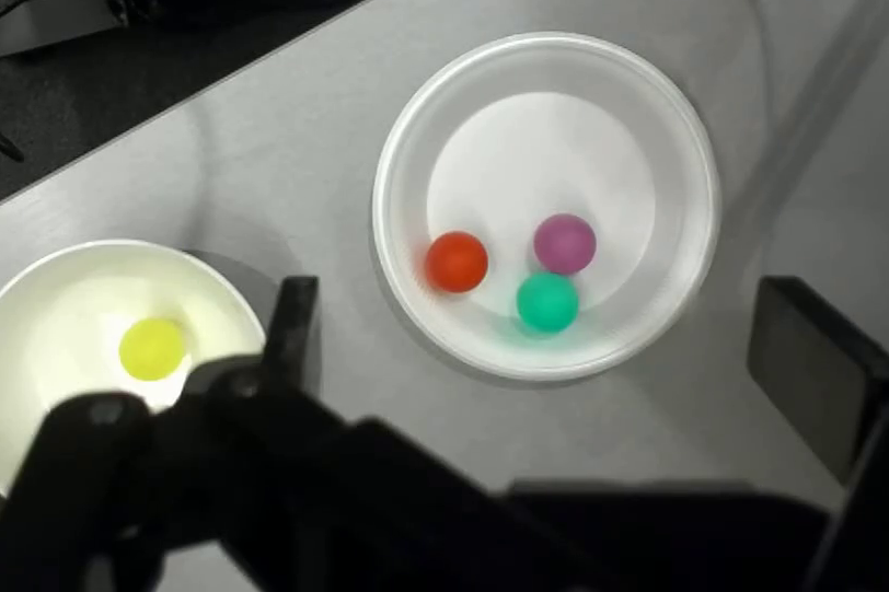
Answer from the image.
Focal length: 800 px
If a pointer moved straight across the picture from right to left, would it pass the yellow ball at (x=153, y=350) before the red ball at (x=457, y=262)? no
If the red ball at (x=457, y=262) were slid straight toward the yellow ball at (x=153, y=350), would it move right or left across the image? left
